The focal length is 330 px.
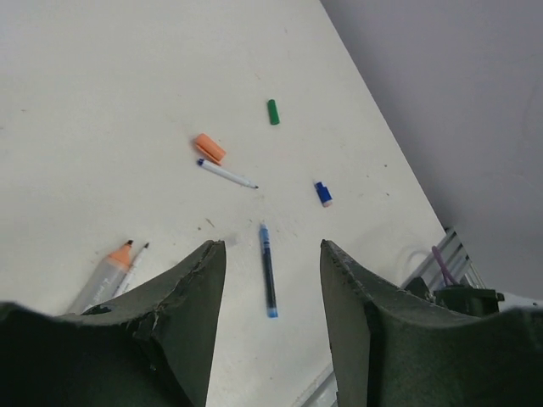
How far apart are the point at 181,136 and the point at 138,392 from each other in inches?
15.05

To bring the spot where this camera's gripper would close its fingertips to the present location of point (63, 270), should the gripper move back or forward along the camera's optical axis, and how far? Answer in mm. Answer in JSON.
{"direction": "forward", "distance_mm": 150}

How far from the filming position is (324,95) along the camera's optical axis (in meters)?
0.614

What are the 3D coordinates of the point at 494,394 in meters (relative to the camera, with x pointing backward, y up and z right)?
(-0.037, -0.021, 0.025)

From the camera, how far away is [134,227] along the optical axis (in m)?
0.347

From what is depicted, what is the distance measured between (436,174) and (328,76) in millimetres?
317

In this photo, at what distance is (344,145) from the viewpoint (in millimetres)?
598

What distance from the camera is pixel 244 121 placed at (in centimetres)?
48.2

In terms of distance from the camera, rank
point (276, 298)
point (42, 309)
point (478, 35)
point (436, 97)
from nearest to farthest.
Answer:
point (42, 309) → point (276, 298) → point (478, 35) → point (436, 97)

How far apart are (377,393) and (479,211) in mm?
739

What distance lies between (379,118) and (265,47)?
0.942 ft

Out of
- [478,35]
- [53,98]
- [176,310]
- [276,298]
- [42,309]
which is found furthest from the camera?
[478,35]

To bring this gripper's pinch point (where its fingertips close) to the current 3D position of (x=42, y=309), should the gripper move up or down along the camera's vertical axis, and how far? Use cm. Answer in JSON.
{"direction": "down", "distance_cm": 7.0}

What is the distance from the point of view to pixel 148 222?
0.357 metres

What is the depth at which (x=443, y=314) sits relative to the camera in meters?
0.069

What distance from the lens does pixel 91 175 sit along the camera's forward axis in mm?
339

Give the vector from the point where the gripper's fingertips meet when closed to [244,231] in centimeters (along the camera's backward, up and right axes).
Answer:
(-27.3, -1.4, -3.4)

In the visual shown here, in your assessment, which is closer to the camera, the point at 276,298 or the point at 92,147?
the point at 92,147

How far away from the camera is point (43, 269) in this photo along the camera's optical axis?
11.46 inches

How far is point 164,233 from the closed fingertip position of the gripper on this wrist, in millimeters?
244

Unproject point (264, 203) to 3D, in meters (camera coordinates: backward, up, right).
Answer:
(-0.454, 0.005, -0.010)

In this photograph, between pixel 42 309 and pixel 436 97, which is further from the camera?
pixel 436 97

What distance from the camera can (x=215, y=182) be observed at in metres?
0.421

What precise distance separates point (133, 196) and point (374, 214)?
15.73 inches

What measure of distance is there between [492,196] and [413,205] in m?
0.158

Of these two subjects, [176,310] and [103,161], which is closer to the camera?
[176,310]

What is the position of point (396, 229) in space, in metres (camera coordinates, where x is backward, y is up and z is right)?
(-0.606, -0.041, 0.228)
